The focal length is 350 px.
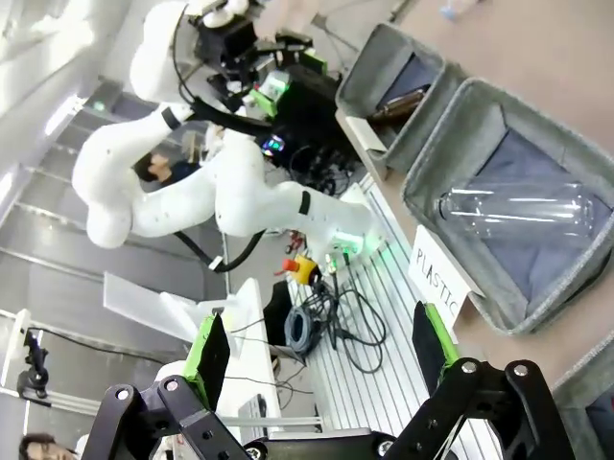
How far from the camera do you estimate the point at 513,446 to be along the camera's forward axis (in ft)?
0.25

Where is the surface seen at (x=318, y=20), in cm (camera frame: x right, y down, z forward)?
(5.2, -102.2, 143.2)

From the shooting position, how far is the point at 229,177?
70.9cm

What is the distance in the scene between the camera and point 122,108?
4564 mm

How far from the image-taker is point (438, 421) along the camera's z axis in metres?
0.08

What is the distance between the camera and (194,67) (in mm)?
443

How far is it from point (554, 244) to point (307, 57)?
1.333ft

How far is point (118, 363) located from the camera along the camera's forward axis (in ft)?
8.78

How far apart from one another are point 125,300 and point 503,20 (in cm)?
126.2

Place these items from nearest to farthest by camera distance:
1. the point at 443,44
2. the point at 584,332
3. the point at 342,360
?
the point at 584,332
the point at 443,44
the point at 342,360

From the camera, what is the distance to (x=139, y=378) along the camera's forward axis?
2.73 m

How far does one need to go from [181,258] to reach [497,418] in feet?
13.55

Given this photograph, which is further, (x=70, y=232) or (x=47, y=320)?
(x=70, y=232)

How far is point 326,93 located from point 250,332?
1264 millimetres

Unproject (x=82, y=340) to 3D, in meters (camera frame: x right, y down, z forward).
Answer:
(-1.987, 0.912, 2.558)

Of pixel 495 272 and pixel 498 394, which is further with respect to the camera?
pixel 495 272

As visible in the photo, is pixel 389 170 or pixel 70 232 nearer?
pixel 389 170

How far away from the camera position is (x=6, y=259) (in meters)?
2.35

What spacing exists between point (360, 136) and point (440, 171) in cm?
19.1

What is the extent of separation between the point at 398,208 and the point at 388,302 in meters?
0.25

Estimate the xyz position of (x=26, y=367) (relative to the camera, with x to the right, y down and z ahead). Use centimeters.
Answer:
(-42.8, 19.9, 38.4)

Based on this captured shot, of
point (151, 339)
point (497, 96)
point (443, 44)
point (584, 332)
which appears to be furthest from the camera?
point (151, 339)

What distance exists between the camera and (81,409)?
2.18m
